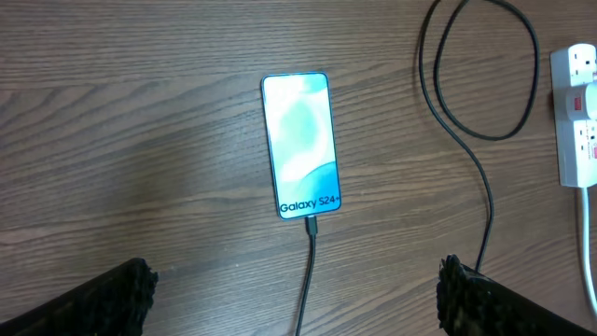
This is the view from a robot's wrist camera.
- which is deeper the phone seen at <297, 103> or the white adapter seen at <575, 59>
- the white adapter
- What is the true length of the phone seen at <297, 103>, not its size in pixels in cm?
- 16 cm
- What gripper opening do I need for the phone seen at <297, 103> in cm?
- 7 cm
